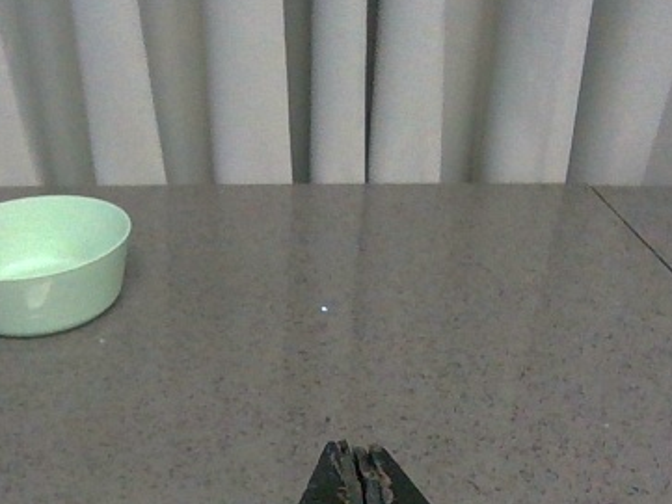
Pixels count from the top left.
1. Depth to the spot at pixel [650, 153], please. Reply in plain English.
Roughly 67.6 cm from the viewpoint.
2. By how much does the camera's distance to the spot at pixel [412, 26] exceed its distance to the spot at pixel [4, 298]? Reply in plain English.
Estimated 20.2 cm.
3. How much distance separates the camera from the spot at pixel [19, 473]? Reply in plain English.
About 31.4 cm from the camera.
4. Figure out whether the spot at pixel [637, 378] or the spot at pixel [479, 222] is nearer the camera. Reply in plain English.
The closer one is the spot at pixel [637, 378].
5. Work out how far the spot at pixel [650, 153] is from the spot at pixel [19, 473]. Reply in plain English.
Roughly 58.0 cm.
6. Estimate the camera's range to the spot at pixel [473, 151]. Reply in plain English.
Approximately 66.8 cm.
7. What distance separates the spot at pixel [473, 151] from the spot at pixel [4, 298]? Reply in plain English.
approx 42.6 cm
